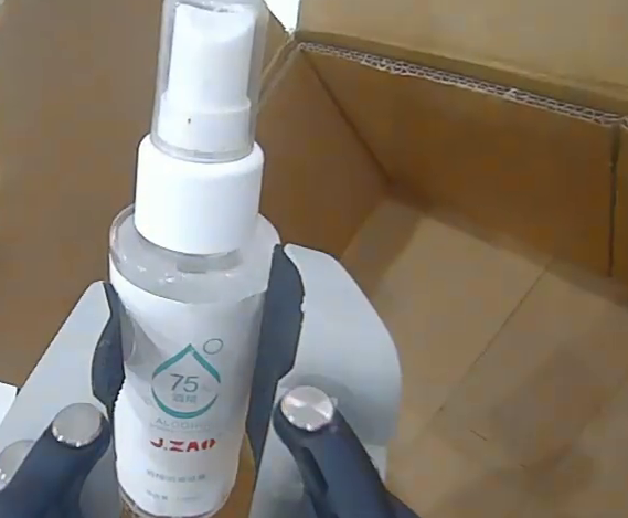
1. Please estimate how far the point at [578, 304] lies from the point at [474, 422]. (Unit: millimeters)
Roughly 87 millimetres
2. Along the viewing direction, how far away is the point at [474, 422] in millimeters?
Roughly 320 millimetres
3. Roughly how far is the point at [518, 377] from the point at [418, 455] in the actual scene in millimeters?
Roughly 72 millimetres
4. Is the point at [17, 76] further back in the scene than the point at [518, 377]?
No
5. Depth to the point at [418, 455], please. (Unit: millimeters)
Roughly 324 millimetres
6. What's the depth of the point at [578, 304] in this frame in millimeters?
Roughly 319 millimetres
